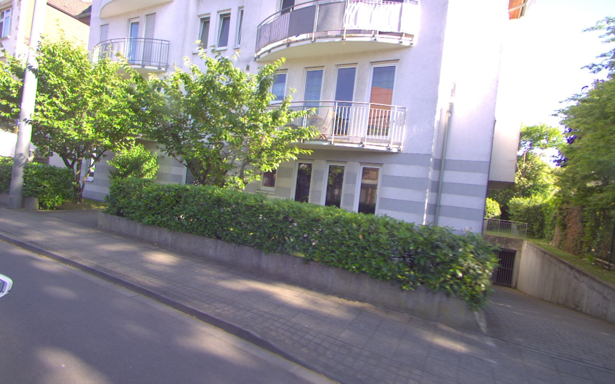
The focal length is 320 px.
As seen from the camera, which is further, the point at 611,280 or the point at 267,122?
the point at 611,280

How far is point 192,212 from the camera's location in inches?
233

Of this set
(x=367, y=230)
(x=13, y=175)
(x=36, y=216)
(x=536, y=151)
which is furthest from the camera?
(x=536, y=151)

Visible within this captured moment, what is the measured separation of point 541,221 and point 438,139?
56.4 feet

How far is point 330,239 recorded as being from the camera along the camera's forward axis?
471cm

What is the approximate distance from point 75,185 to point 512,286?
22.9m

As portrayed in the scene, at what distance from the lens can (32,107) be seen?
889 cm

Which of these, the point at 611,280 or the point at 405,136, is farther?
the point at 611,280

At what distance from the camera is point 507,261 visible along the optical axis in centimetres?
2506

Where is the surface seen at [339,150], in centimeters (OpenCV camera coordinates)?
(87, -140, 917)

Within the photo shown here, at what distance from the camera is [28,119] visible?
28.6ft

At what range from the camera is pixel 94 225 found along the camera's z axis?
771 cm

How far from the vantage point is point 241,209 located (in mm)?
5505

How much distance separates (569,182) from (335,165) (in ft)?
34.0

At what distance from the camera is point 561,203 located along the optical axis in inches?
606

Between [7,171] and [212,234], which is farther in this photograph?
[7,171]

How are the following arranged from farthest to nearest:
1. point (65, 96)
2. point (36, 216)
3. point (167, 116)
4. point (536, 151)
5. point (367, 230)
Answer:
point (536, 151) > point (65, 96) > point (36, 216) > point (167, 116) > point (367, 230)

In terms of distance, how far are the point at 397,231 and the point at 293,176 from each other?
565 centimetres

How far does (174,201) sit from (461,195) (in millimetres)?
7083

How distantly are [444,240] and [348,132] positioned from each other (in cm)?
527

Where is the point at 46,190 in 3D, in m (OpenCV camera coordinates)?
(-7.37, -0.27, 8.88)

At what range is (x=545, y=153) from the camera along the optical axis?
27.9 metres

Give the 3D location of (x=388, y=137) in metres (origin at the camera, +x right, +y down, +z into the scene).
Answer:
(2.19, -1.67, 8.69)
